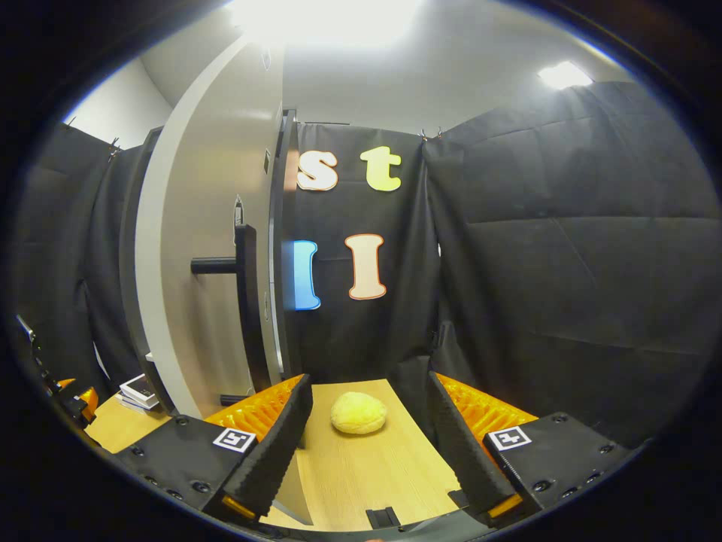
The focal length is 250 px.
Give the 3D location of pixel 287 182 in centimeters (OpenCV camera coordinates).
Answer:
(-14.8, -20.1, 43.8)

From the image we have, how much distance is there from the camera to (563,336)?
1.530 ft

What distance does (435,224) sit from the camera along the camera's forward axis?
1003 mm

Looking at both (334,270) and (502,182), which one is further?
(334,270)

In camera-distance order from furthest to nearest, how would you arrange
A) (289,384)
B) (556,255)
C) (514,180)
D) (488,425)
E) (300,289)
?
(300,289) → (514,180) → (556,255) → (289,384) → (488,425)

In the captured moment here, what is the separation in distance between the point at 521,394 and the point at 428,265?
27.37 inches

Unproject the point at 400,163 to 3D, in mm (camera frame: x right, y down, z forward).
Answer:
(189, -598, 1064)

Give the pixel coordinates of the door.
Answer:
(209, 226)

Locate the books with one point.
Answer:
[140,390]

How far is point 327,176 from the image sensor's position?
981 mm

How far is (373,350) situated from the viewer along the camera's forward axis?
3.241 feet

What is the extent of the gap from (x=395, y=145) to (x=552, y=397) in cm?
136.8

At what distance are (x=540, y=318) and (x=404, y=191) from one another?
2.728ft

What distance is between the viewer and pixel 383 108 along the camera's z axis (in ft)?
3.557

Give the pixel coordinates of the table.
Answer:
[374, 474]

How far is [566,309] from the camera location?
47.3cm

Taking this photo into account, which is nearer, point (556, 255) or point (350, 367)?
point (556, 255)

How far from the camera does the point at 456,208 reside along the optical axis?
878 mm

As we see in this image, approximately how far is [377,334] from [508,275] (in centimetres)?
59.6

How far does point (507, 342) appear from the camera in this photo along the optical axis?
0.640m
